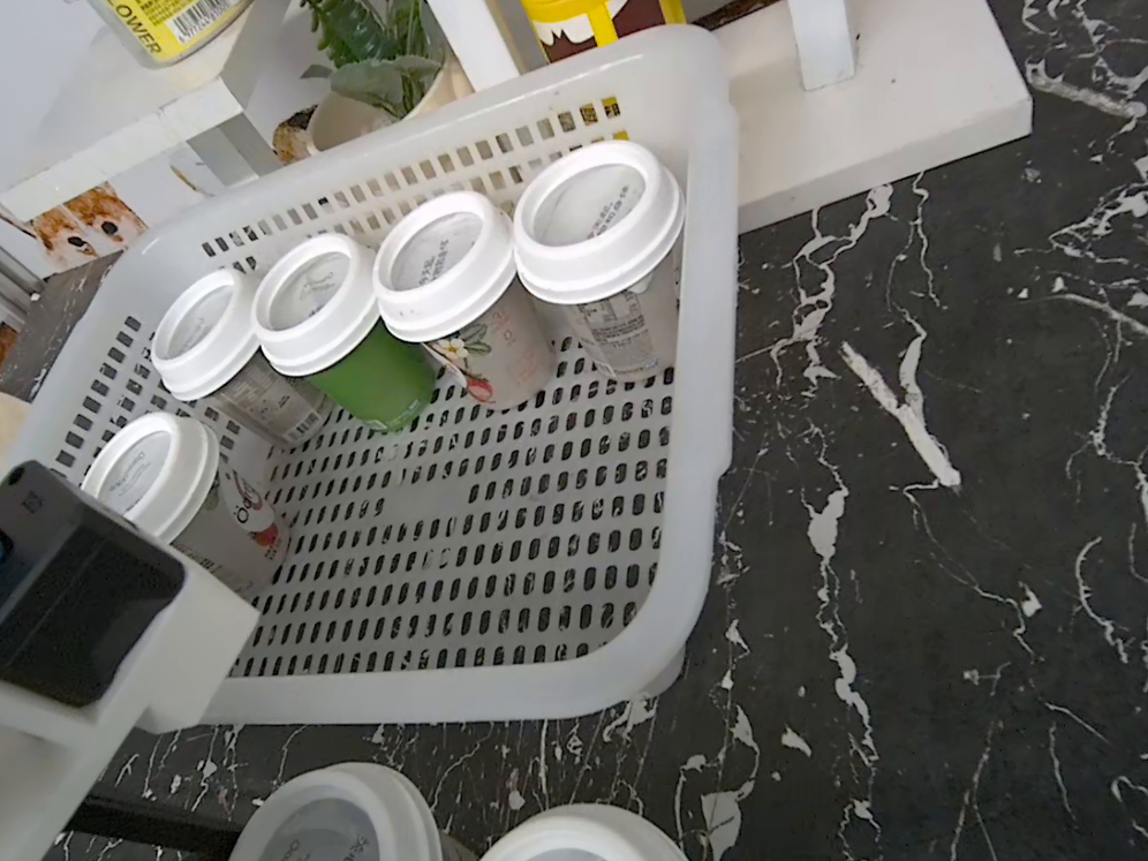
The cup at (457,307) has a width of 6.1 cm.
